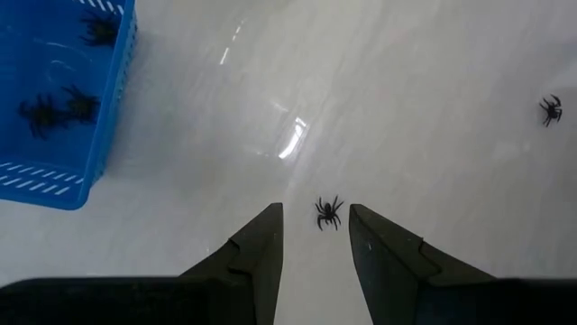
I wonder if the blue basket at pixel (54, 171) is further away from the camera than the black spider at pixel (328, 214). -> No.
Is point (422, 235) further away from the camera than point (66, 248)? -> Yes.
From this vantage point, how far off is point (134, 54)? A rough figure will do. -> ~23 cm.
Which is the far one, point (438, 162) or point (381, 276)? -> Point (438, 162).
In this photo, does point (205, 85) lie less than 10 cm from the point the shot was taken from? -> No.
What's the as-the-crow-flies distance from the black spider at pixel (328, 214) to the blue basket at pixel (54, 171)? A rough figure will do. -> ~23 cm.
